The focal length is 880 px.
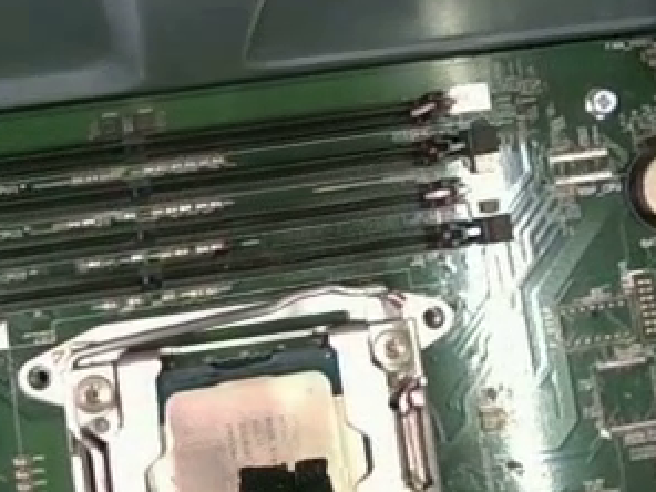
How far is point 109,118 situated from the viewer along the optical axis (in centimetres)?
20.5

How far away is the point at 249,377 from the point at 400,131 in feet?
0.226

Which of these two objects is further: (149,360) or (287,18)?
(149,360)

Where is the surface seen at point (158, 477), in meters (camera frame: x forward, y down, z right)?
(0.200, 0.052, -0.038)

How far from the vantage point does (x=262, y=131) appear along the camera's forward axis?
0.692 feet

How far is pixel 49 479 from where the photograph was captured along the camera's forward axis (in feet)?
0.663

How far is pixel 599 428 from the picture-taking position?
22.6 centimetres

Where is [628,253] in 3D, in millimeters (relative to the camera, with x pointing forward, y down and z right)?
(229, 1, 74)

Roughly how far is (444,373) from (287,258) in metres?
0.047

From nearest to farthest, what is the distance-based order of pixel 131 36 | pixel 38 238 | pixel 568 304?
pixel 131 36, pixel 38 238, pixel 568 304

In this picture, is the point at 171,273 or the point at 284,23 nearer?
the point at 284,23

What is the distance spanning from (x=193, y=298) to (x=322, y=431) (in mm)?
42

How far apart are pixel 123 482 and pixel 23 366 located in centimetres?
3.5

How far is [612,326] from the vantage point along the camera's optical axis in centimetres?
22.8

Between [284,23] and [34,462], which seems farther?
[34,462]

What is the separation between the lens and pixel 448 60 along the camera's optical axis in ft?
0.726

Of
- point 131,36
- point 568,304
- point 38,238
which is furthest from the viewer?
point 568,304

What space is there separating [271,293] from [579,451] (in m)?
0.084

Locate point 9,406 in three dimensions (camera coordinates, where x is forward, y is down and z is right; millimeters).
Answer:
(201, 37, -73)

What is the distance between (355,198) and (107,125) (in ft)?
0.204

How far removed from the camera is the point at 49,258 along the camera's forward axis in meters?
0.202

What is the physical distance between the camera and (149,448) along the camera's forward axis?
200mm

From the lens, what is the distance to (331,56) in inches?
8.12
